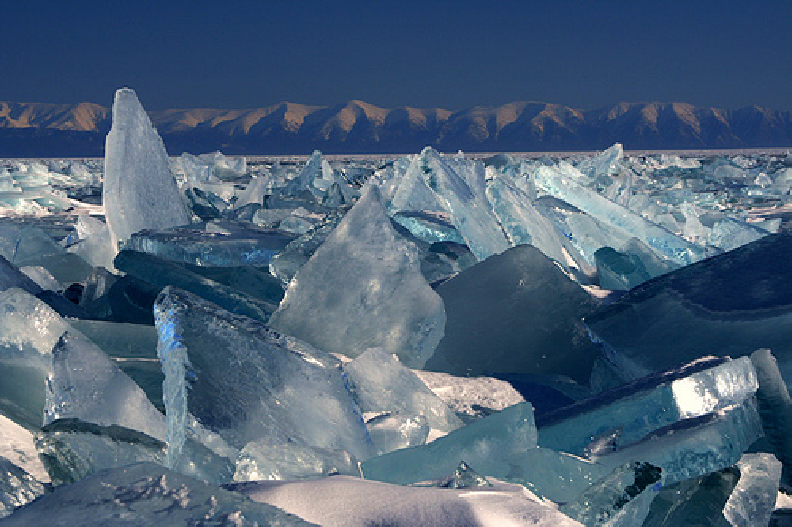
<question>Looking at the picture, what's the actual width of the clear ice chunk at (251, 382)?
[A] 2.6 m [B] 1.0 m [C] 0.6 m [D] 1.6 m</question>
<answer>C</answer>
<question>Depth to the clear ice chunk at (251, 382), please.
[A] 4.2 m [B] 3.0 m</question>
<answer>A</answer>
